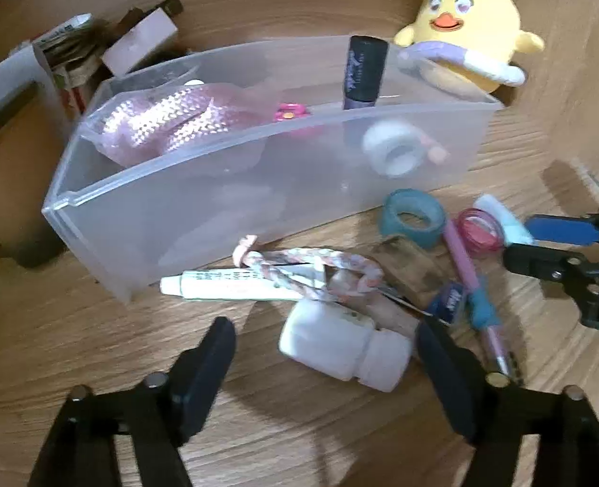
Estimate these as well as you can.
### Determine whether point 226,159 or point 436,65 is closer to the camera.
Point 226,159

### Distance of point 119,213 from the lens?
102 millimeters

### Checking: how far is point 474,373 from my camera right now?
67 millimeters

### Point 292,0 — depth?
264 millimeters

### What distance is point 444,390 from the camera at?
76 millimeters

